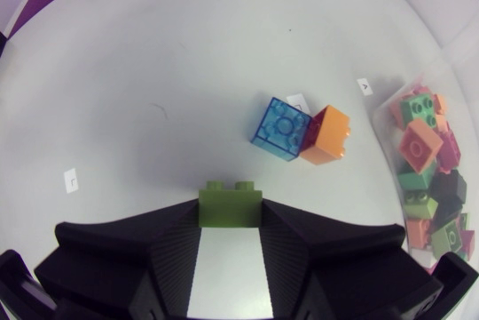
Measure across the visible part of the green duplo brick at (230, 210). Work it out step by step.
Real size ~ 2.0 cm
Endpoints: (230, 188), (230, 228)
Size in the image = 228 - 188 = 40 px
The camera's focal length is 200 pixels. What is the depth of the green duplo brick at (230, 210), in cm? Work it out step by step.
Distance = focal length * real size / size in the image = 200 * 2.0 / 40 = 10.0 cm
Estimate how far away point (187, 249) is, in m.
0.07
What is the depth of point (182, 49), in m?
0.16
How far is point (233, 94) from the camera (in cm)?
15.0
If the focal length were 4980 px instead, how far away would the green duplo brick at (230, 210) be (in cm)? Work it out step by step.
Distance = focal length * real size / size in the image = 4980 * 2.0 / 40 = 249.0 cm
